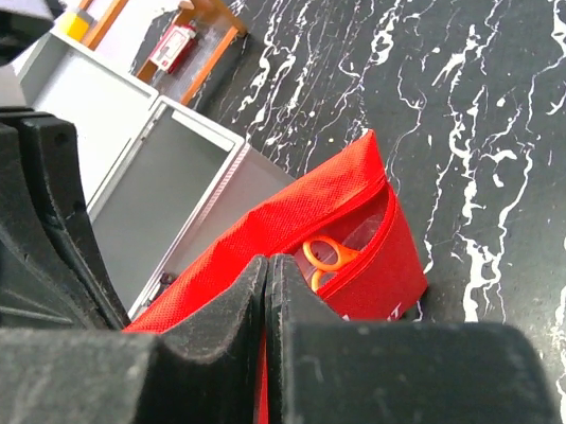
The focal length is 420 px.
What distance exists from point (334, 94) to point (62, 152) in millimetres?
305

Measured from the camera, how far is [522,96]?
0.311 meters

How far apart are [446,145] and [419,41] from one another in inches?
4.89

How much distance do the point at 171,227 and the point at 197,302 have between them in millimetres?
293

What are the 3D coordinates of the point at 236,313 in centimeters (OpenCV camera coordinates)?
(-1.0, 2.2, 8.9)

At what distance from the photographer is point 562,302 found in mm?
246

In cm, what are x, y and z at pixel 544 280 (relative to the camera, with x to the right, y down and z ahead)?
(16.5, 4.3, 25.6)

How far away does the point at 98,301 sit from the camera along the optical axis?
0.619 ft

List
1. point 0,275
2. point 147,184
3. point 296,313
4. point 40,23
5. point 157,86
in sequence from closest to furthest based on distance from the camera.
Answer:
point 296,313 → point 40,23 → point 0,275 → point 147,184 → point 157,86

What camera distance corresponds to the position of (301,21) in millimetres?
526

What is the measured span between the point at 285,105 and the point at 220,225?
215 millimetres

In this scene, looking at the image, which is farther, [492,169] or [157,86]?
[157,86]

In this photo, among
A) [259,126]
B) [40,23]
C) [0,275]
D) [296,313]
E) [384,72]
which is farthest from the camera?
[259,126]

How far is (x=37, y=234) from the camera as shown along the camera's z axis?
17.6cm

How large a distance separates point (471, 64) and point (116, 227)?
0.370 metres

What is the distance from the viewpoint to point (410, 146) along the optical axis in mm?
355

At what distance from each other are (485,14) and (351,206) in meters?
0.282

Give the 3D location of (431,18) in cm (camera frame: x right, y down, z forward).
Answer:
(14.3, -18.6, 39.7)

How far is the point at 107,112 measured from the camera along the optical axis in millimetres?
458

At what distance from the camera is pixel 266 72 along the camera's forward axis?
0.527 m

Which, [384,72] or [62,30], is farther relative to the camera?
[62,30]

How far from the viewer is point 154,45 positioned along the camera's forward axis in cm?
78.9
